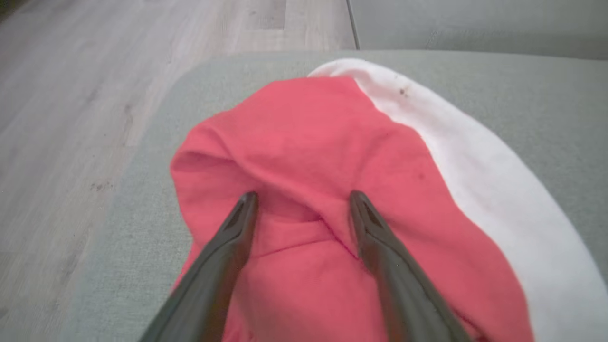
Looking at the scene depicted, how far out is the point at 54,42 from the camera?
0.976 metres

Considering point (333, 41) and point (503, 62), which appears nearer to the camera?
point (503, 62)

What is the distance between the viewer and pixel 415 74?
249mm

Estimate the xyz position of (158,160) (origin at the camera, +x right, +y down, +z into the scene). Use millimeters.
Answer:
(-139, -20, 218)

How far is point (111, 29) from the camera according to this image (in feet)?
3.304

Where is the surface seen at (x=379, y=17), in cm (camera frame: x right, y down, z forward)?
(19.8, -43.3, 59.8)

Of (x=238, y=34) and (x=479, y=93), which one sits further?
(x=238, y=34)

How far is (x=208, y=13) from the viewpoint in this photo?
1054 mm

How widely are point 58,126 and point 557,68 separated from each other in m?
1.216

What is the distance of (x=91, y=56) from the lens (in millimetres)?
909

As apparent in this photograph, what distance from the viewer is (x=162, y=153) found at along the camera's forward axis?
0.223 meters

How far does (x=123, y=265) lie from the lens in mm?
178

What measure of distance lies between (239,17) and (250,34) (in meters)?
0.160

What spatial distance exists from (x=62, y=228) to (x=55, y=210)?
6.8 cm

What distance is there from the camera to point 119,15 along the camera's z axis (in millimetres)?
1066

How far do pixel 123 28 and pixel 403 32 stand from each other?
1.225 m

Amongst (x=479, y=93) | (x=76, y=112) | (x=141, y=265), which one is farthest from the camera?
(x=76, y=112)
